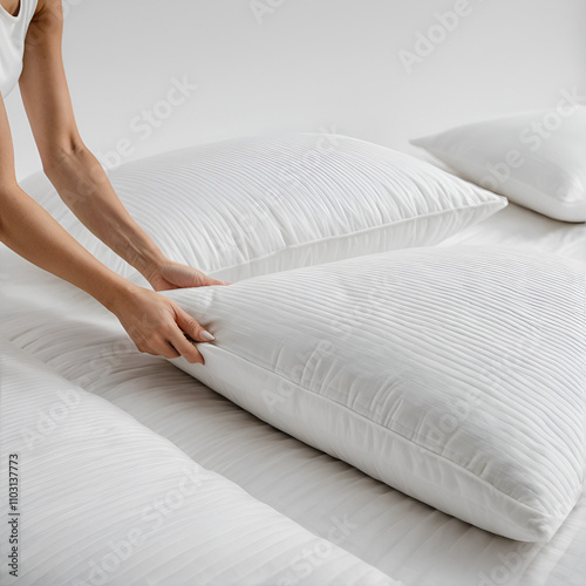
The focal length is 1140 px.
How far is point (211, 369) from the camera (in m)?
1.21
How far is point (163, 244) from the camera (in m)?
1.41
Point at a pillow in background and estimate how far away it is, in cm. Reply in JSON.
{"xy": [283, 203], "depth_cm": 149.3}
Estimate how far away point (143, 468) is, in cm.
106.4
